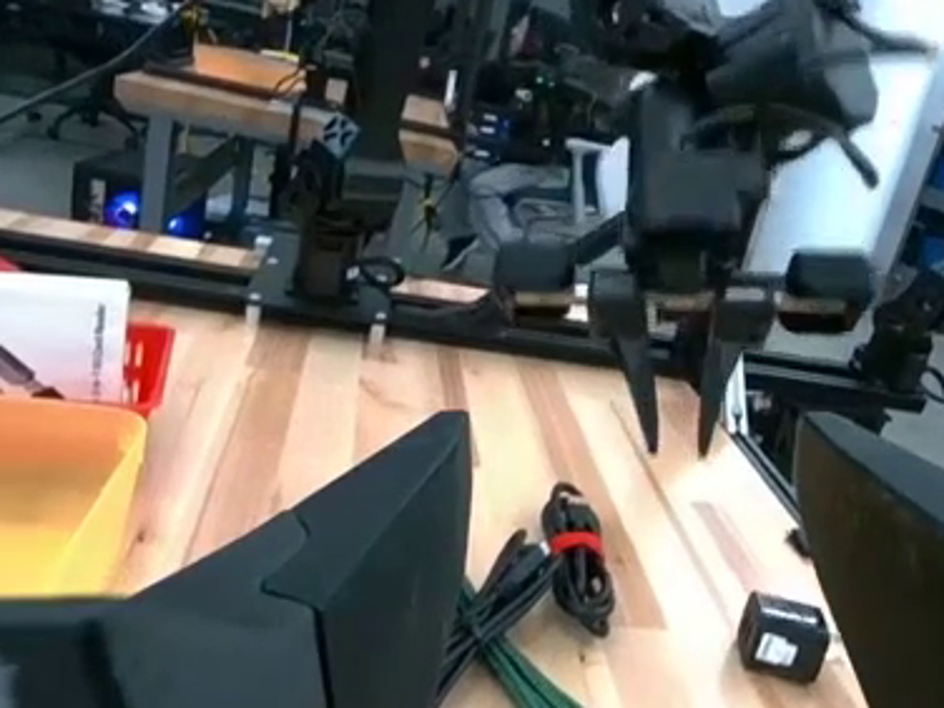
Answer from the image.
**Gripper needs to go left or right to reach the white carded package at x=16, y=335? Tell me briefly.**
Looks like left.

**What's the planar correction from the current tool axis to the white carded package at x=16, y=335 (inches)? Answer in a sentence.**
It's 11.8 inches to the left and 4.0 inches down in the gripper's frame.

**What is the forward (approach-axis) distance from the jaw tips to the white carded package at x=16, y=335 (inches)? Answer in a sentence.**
The white carded package at x=16, y=335 is 11.6 inches ahead.

